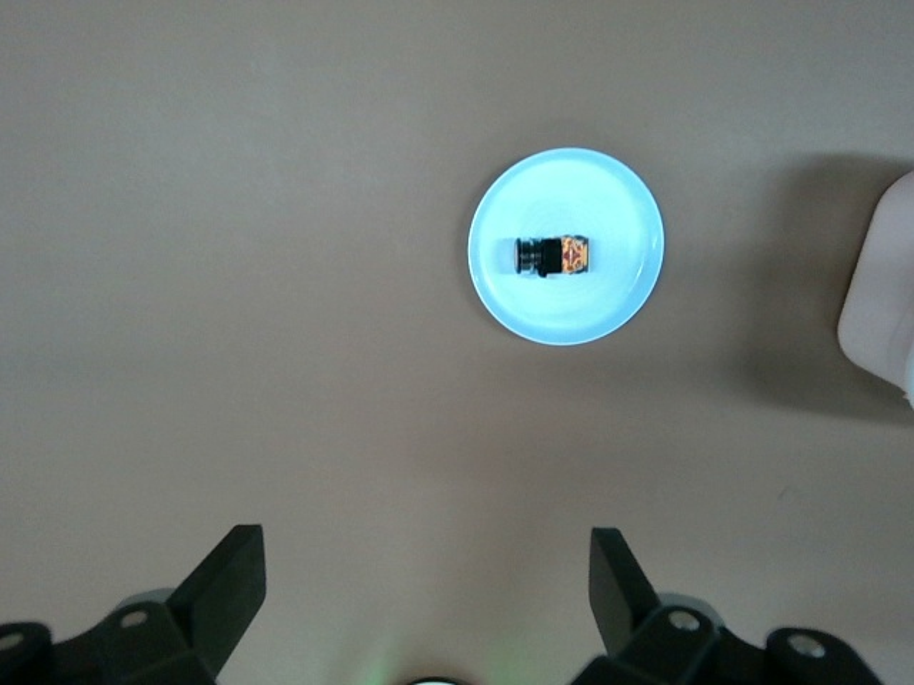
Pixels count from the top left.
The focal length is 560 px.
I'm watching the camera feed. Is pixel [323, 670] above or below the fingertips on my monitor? Below.
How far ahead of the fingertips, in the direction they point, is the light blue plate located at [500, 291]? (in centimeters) 39.5 cm.
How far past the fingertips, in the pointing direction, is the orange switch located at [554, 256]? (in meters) 0.363 m.
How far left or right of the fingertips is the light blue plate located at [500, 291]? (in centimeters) 4.8 cm right.
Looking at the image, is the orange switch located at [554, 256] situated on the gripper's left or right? Right.
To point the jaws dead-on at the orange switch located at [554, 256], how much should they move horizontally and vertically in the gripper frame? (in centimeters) 9.6 cm right, 11.7 cm up.
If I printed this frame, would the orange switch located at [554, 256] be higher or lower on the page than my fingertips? Higher.
